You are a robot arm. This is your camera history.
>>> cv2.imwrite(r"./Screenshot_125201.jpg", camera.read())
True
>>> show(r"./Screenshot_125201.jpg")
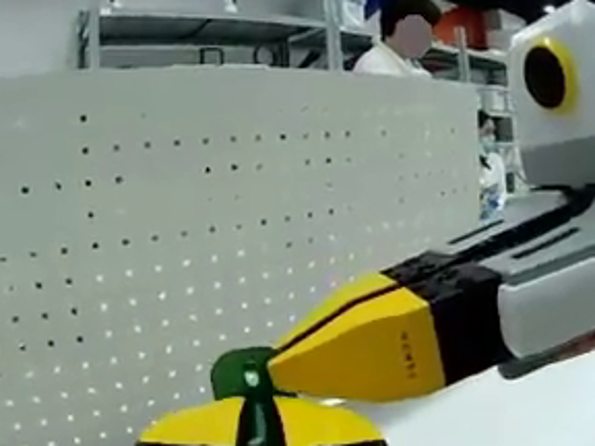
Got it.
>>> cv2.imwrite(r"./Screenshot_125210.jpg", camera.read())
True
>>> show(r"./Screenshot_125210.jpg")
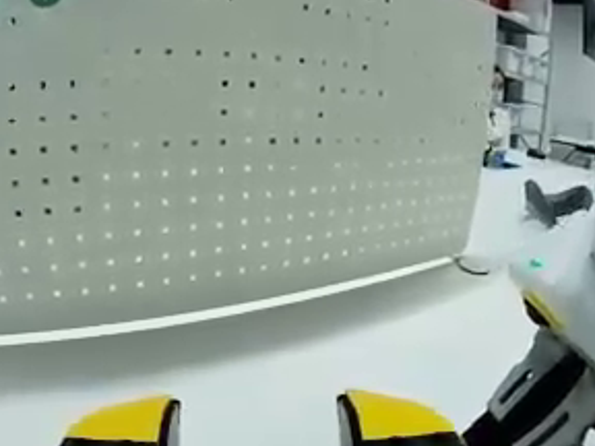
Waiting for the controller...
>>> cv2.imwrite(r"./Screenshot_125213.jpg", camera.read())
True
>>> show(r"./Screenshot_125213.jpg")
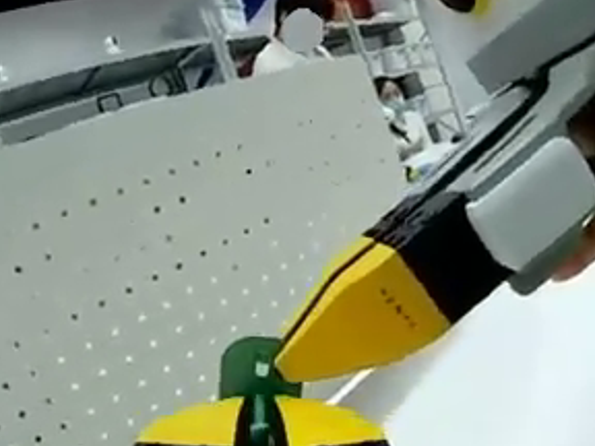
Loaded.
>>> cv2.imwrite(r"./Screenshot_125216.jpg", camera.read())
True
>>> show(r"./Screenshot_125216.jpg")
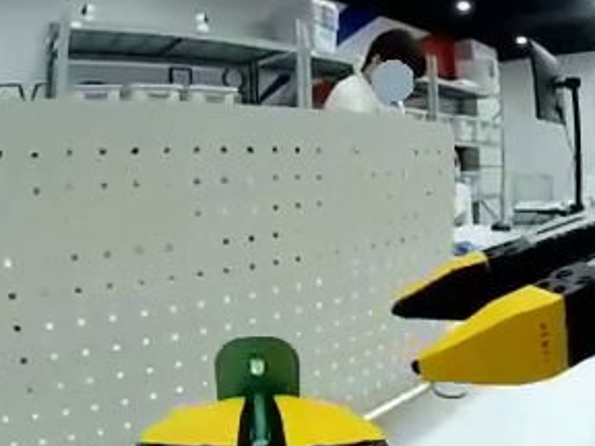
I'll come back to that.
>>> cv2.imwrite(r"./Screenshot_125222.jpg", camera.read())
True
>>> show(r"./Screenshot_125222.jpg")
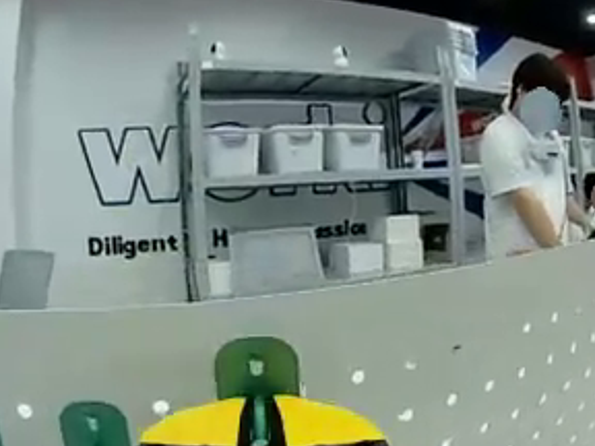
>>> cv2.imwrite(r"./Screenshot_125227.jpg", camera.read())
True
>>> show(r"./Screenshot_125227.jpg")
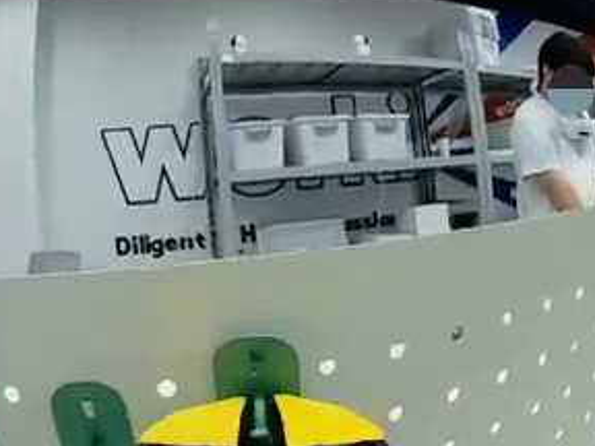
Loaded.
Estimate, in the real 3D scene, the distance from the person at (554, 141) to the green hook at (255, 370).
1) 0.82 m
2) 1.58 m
2

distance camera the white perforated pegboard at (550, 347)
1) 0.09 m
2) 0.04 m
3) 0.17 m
3

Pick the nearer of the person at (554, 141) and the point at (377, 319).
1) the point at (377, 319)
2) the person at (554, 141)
1

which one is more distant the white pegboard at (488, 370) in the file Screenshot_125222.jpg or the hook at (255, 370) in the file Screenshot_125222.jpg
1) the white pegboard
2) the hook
1

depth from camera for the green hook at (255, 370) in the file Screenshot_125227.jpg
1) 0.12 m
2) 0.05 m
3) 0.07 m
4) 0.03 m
1

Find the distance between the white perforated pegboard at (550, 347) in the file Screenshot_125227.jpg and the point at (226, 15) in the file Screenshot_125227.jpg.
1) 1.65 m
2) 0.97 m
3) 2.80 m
3

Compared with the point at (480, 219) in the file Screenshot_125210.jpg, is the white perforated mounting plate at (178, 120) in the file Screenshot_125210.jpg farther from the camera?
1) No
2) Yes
1

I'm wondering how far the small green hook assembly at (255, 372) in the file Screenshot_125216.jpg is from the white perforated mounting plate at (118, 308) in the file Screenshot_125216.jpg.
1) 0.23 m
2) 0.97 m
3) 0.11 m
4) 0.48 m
1

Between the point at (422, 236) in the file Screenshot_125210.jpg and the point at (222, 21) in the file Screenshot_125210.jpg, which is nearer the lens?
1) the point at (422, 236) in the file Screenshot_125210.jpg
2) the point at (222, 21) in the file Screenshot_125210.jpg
2

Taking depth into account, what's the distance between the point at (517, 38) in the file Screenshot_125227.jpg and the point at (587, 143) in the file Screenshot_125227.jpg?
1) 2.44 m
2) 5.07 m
1

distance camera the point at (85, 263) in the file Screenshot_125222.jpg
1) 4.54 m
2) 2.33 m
2

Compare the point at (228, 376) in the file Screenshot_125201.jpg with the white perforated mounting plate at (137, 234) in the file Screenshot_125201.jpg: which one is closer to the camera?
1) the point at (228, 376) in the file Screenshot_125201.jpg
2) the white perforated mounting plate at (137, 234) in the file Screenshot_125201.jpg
1

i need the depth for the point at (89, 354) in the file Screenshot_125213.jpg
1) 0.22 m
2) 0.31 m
2

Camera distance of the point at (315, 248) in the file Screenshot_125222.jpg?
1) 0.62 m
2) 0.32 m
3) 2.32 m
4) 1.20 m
3

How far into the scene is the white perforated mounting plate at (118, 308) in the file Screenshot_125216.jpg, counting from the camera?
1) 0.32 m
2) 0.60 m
1

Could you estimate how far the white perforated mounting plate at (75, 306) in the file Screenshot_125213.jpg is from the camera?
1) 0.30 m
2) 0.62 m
1

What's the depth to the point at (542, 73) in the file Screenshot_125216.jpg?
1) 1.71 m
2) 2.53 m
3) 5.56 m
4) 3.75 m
1

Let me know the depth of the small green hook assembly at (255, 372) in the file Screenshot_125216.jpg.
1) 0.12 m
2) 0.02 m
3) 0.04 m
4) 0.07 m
1

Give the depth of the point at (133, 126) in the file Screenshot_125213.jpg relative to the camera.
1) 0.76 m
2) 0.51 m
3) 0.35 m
3

